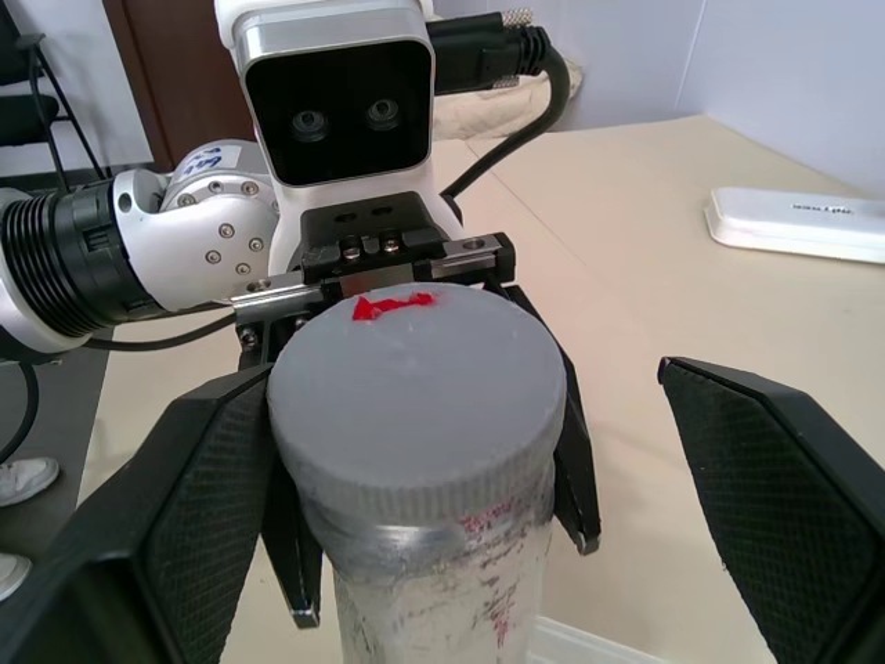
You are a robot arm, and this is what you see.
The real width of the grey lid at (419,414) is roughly 4.5 centimeters.
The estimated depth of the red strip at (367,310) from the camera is 10.3 centimeters.
